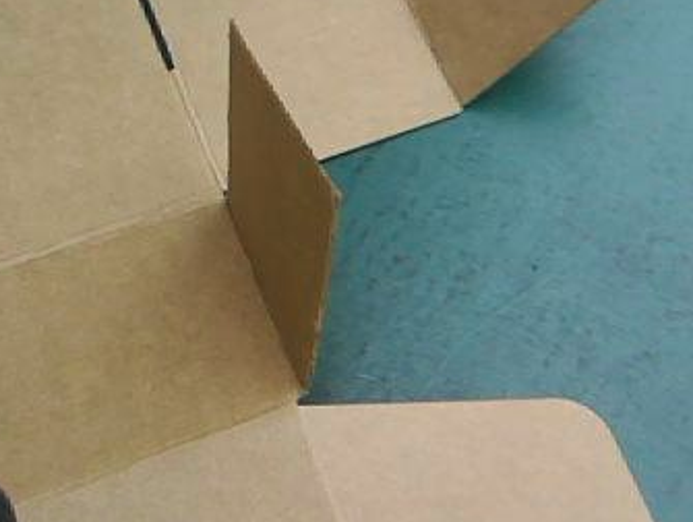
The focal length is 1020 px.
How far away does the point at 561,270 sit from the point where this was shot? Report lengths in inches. About 15.2 in.
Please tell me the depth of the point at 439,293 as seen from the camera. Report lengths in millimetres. About 382 mm.
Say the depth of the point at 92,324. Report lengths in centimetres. About 37.3 cm.
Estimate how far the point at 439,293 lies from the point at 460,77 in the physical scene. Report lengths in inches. About 3.8 in.
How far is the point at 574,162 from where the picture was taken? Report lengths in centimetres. About 40.7 cm.
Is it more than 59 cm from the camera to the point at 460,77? No.
